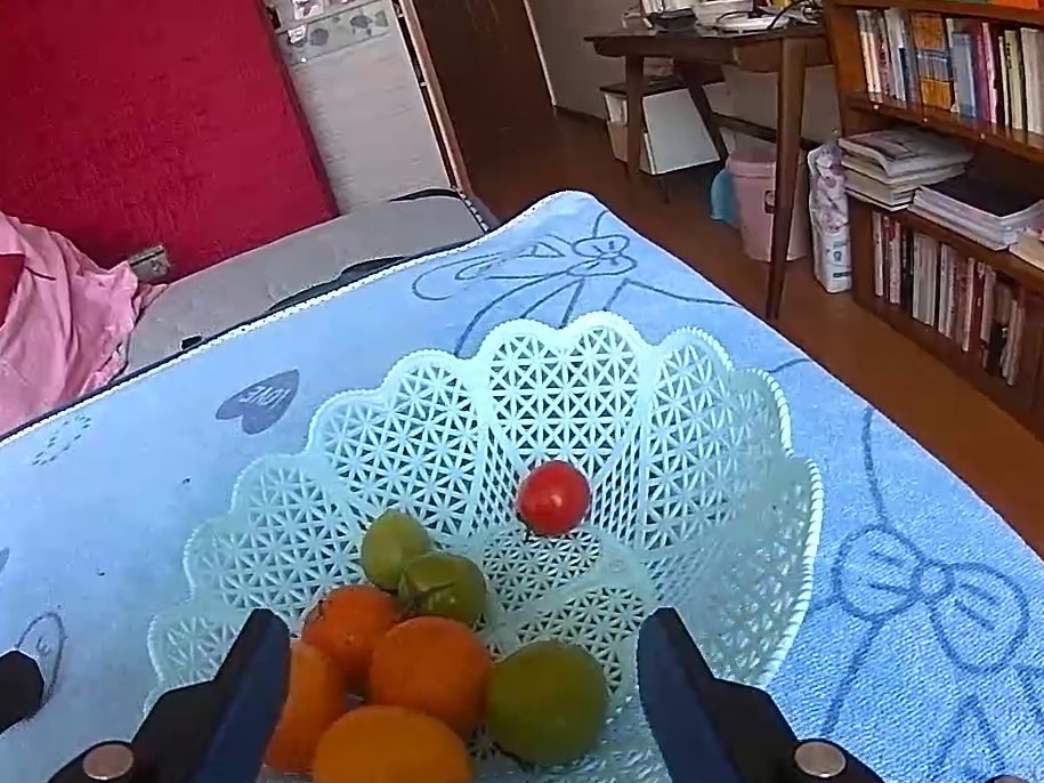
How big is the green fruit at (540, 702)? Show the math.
Real span ≈ 3.3 cm
Opposite edges: (487, 699), (607, 706)
Span in the image = sqrt((607 - 487)^2 + (706 - 699)^2) = 120 px
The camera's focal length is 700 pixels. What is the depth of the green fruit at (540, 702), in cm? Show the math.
Distance from the camera = focal length * real span / span in the image = 700 * 3.3 / 120 = 19.2 cm
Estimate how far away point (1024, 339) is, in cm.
110.7
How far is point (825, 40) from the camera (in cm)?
134.0
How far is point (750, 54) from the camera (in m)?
1.38
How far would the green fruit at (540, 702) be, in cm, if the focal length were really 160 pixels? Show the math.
Distance from the camera = focal length * real span / span in the image = 160 * 3.3 / 120 = 4.4 cm
